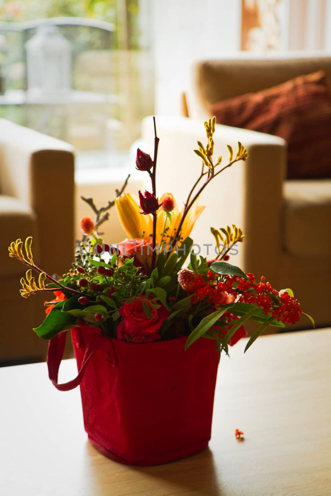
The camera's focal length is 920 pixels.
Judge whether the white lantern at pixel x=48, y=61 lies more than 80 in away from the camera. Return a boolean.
True

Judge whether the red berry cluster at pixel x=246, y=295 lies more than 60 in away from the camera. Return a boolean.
False

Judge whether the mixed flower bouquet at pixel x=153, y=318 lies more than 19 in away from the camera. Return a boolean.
True

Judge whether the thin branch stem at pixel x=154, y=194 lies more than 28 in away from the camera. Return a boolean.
True

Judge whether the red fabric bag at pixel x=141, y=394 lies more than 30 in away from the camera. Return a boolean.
True

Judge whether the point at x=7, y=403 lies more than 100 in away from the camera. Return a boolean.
False

